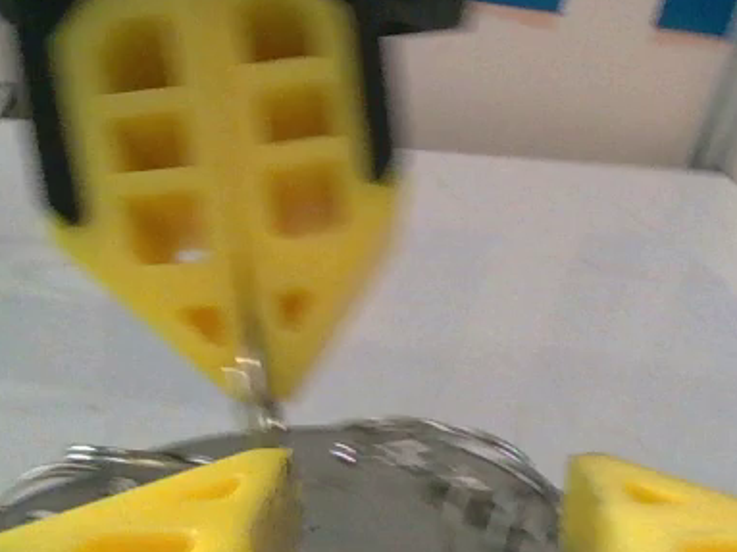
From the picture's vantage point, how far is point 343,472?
12.2 centimetres

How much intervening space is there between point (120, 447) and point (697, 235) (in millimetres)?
506

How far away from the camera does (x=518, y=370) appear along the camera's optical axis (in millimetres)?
442

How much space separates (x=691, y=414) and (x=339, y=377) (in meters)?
0.206

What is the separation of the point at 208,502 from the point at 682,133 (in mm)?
858

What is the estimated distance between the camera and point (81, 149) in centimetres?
10.3

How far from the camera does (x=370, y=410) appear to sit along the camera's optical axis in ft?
1.298

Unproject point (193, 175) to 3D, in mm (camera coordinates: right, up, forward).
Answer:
(-24, 14, 104)

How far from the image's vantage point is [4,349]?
0.388 m

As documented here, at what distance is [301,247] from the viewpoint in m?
0.107

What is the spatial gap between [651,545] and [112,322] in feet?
1.260

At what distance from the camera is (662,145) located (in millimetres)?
832

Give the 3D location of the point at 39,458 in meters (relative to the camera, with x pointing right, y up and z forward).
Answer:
(-0.139, -0.077, 0.337)

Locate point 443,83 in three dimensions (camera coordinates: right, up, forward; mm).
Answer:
(74, 189, 729)

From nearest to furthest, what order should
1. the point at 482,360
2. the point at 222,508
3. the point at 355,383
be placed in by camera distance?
the point at 222,508 → the point at 355,383 → the point at 482,360

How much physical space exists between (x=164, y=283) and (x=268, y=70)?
3.3cm

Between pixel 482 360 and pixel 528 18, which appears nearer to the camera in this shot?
pixel 482 360

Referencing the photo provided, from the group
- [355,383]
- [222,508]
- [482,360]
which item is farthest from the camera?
[482,360]

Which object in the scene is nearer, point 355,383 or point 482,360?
point 355,383

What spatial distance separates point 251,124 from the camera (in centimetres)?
10.4

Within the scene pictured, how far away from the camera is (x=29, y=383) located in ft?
1.217

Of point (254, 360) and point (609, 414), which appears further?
point (609, 414)

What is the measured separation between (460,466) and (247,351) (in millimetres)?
40
